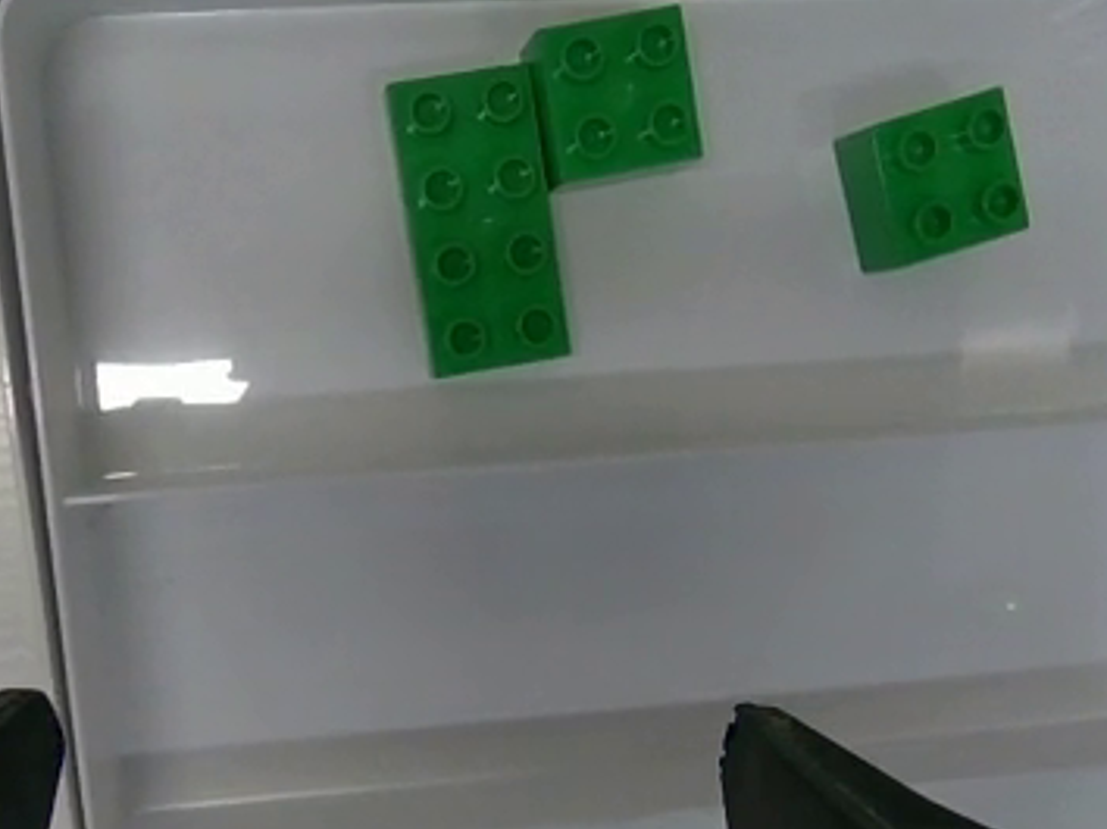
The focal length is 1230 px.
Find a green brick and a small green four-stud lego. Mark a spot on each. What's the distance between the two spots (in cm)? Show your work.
Green brick: pixel (933, 173), depth ≈ 26.8 cm
Small green four-stud lego: pixel (620, 111), depth ≈ 25.9 cm
Difference in the image plane ≈ 7.1 cm
Depth difference = 26.8 − 25.9 = 0.9 cm
Distance = √(difference in the image plane² + depth difference²) = √(7.1² + 0.9²) = 7.2 cm
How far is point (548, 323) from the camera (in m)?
0.27
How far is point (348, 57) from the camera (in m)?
0.27
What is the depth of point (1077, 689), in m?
0.31
